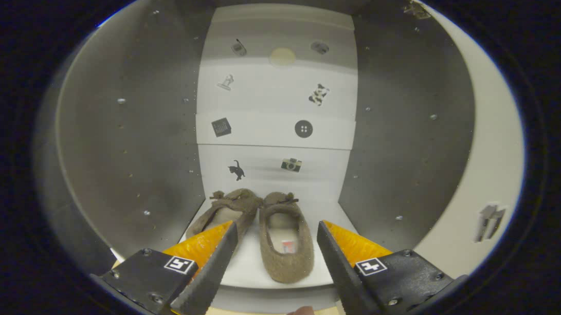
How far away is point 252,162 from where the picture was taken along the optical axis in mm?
344

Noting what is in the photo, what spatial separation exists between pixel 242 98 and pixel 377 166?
286mm

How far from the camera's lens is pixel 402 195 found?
7.08 inches

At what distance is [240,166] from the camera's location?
1.131 feet

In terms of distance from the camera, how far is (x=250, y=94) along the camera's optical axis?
0.969ft

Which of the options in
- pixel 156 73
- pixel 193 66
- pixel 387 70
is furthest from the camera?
pixel 193 66

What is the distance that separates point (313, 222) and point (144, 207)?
310mm

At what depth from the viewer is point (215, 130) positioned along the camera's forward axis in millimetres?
315

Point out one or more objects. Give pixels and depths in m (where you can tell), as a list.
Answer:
- cabinet door (487, 178)
- back panel (277, 106): 0.307 m
- shoe cabinet (138, 143): 0.143 m

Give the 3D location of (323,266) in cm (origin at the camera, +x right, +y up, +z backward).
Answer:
(6.8, -19.6, -19.7)

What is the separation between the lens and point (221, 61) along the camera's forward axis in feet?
0.865

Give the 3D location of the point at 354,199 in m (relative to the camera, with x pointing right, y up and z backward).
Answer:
(0.160, -0.103, -0.320)

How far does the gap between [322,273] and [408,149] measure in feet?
0.785

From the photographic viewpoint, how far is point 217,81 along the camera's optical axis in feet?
0.919

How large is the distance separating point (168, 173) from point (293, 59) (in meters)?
0.325

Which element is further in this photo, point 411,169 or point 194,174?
point 194,174

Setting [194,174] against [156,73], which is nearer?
[156,73]

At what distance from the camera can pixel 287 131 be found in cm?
32.5
